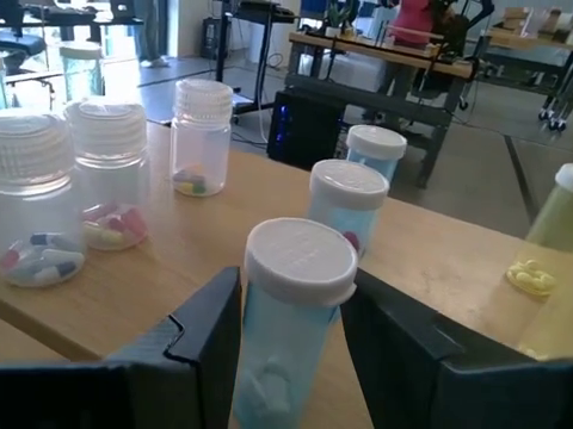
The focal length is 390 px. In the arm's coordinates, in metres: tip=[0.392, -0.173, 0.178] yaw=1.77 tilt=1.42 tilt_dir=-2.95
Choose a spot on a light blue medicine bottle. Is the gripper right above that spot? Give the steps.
Light blue medicine bottle: pixel (290, 312)
Where the gripper would land: (296, 281)
Gap right in the picture ≈ -0.005 m
Gap up in the picture ≈ -0.024 m
Picture right, in the arm's axes = (cos(yaw), sin(yaw)) = (cos(1.77), sin(1.77)) = (-0.198, 0.980)
Picture up, in the arm's axes = (-sin(yaw), cos(yaw)) = (-0.980, -0.198)
Move = gap right · picture right + gap up · picture up = -0.005 · (-0.198, 0.980) + (-0.024) · (-0.980, -0.198) = (0.025, 0.000) m
Goal = tip + move = (0.392, -0.173) + (0.025, 0.000) = (0.417, -0.173) m
Length of the move = √(0.025² + 0.000²) = 0.025 m
Lined up (within 0.02 m)? 0.025 ≥ 0.02, so no
